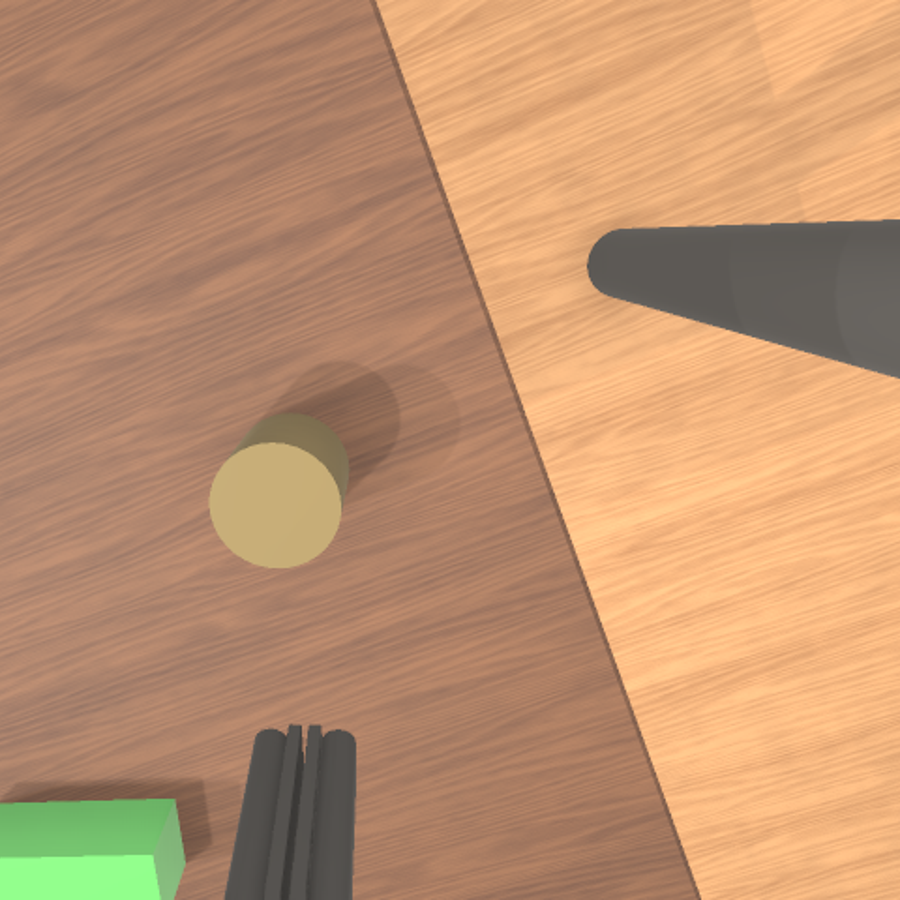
Identify the one nearer the gripper fingertips: the block or the cylinder.
Answer: The cylinder.
Q: fingertip offset to the spot at (415, 319) in gripper frame?
Answer: Right: 2.2 centimeters, up: 0.3 centimeters, forward: 19.4 centimeters.
To grab the spot at (486, 490), do I steer left or right?
Answer: Right.
How far must you still advance to be level with the spot at (254, 544)?
Answer: 14.0 centimeters.
Suppose you drive the end effector forward by 10 centimeters. Would you still come up short of the spot at (486, 490)?
Answer: Yes.
